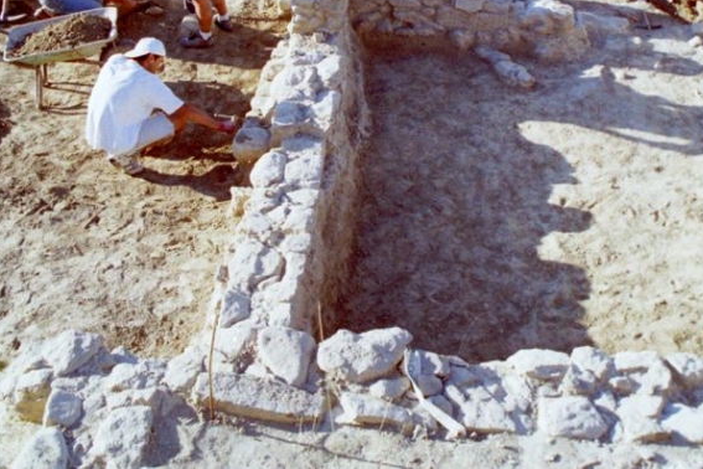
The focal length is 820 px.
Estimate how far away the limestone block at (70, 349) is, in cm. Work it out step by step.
Edge pixels: (49, 366), (98, 334)
Real size ≈ 31.5 cm
Size in the image = √((98 - 49)² + (366 - 334)²) = 59 px
Depth = focal length · real size / size in the image = 820 · 31.5 / 59 = 437.8 cm
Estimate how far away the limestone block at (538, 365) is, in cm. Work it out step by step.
Edge pixels: (506, 360), (570, 366)
Real size ≈ 34.8 cm
Size in the image = √((570 - 506)² + (366 - 360)²) = 64 px
Depth = focal length · real size / size in the image = 820 · 34.8 / 64 = 445.9 cm
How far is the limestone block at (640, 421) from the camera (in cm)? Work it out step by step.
Edge pixels: (621, 431), (670, 431)
Real size ≈ 25.3 cm
Size in the image = 670 - 621 = 49 px
Depth = focal length · real size / size in the image = 820 · 25.3 / 49 = 423.4 cm
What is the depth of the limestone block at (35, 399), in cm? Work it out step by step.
Edge pixels: (42, 368), (28, 421)
Real size ≈ 28.7 cm
Size in the image = √((42 - 28)² + (421 - 368)²) = 55 px
Depth = focal length · real size / size in the image = 820 · 28.7 / 55 = 427.9 cm
